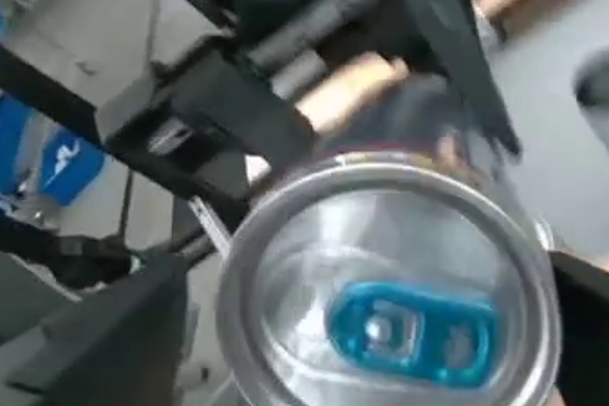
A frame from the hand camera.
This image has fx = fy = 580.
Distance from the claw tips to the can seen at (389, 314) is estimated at 2.2 centimeters.
